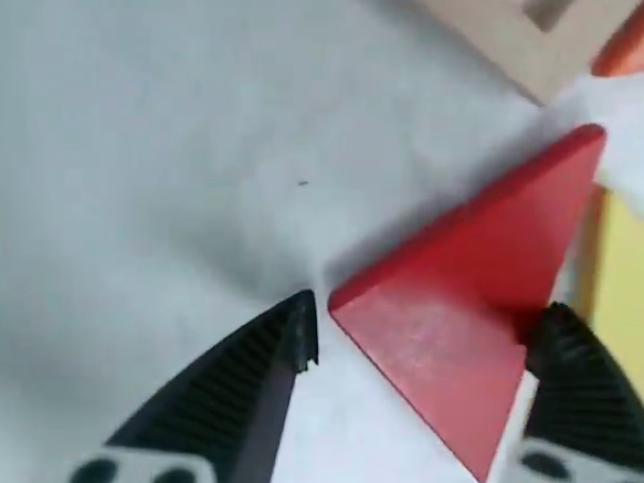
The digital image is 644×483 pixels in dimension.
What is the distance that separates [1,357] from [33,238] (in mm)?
39

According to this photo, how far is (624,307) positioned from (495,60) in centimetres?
6.4

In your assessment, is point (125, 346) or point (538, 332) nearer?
point (538, 332)

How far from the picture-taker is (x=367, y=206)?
0.364 feet

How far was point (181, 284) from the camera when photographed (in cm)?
12.7

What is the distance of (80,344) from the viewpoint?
0.444ft

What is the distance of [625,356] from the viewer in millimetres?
115

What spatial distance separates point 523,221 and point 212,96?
0.225 ft

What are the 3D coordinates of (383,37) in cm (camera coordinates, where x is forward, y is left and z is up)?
(9.6, -1.2, 4.0)

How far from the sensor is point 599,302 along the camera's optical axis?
0.11m

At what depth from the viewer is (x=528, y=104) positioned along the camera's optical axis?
97 mm

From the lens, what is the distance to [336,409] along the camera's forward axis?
0.452 ft

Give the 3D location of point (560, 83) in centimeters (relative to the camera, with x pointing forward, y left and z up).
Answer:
(8.5, -4.1, 2.7)

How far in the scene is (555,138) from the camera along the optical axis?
9.9cm

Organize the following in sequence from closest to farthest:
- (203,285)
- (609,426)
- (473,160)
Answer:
(609,426) → (473,160) → (203,285)

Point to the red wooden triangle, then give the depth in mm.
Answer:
(462, 338), 109 mm

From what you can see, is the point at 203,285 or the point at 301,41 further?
the point at 203,285

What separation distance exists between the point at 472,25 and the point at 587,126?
3.2 cm
